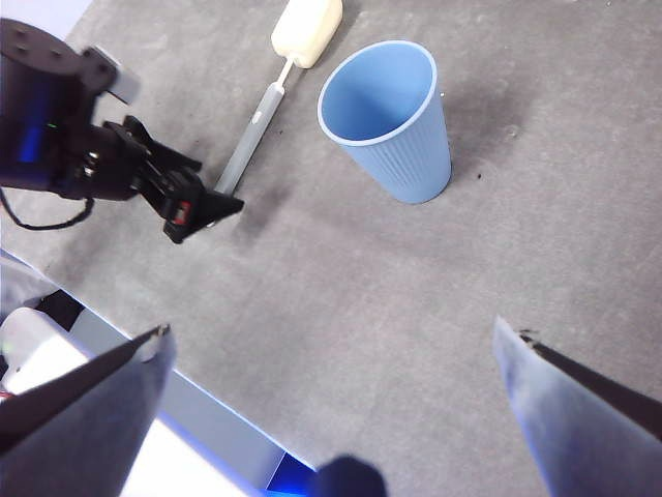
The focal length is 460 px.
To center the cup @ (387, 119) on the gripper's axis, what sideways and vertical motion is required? right by 3.9 centimeters and up by 3.2 centimeters
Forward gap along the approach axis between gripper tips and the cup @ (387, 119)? around 27.1 centimeters
